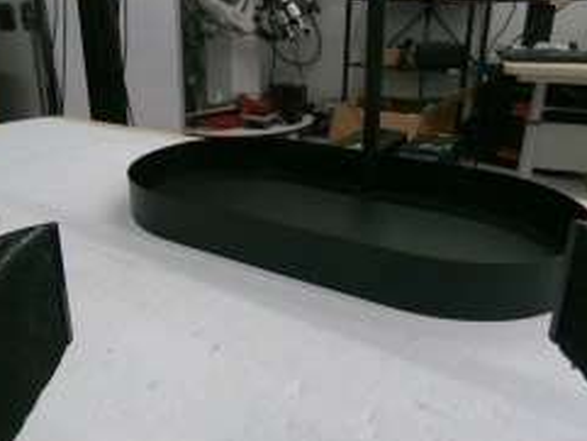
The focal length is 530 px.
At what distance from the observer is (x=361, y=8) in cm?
307.9

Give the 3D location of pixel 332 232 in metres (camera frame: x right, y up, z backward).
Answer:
(0.024, -0.008, -0.339)

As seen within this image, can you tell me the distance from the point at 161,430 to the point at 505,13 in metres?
3.06

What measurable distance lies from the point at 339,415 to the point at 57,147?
1.525 ft

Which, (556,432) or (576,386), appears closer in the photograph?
(556,432)

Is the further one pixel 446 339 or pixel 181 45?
pixel 181 45

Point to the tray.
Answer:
(354, 235)

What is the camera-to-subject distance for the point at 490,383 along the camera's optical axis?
0.20m

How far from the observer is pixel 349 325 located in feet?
0.79

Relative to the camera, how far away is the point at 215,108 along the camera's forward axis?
3.04 m

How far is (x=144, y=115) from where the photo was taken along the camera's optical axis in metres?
2.49

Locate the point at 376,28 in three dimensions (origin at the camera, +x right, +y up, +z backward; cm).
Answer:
(5.2, 12.3, -34.4)

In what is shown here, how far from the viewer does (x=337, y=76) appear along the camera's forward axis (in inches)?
128.82

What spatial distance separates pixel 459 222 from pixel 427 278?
0.12 m

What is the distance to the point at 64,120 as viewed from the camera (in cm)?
66.0

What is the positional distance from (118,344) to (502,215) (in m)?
0.26

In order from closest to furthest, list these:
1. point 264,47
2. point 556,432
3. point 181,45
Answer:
point 556,432 → point 181,45 → point 264,47

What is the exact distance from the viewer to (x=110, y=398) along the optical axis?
7.45 inches
